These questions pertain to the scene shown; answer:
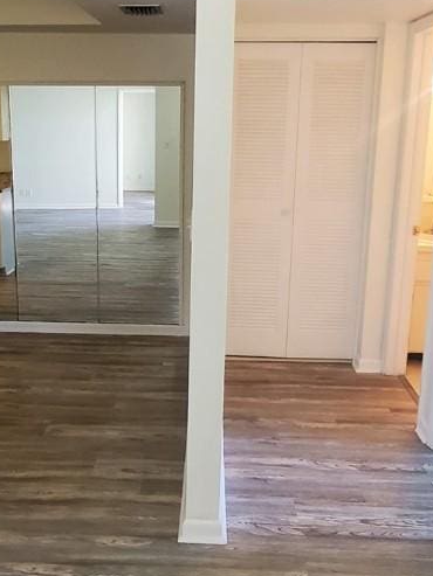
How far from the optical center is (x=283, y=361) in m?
4.59

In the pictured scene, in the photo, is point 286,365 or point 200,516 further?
point 286,365

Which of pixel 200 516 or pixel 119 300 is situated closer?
pixel 200 516

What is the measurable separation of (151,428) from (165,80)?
2662mm

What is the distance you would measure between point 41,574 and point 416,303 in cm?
306

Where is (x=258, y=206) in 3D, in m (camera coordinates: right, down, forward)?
(0.28, -0.56, 4.37)

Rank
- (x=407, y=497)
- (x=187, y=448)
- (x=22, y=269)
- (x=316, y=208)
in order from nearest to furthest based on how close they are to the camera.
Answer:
(x=187, y=448) < (x=407, y=497) < (x=316, y=208) < (x=22, y=269)

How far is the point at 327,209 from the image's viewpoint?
438 cm

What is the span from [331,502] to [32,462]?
147cm

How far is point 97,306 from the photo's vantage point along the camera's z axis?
533cm

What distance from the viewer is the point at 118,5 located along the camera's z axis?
3.34 m

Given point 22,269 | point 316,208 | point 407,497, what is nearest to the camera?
point 407,497

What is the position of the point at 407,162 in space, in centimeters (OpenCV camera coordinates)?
(119, -78, 405)

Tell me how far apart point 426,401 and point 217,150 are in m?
2.03

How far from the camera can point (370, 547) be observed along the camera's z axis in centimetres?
264

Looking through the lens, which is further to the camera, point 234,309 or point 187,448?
point 234,309

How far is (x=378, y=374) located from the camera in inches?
174

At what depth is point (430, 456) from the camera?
11.1 feet

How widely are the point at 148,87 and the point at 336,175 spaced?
64.2 inches

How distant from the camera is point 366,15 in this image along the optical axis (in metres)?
3.64

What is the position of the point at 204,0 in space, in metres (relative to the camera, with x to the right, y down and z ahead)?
(-0.04, -0.98, 2.16)

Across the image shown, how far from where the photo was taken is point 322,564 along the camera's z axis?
2517 millimetres

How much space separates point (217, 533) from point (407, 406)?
1.78 meters
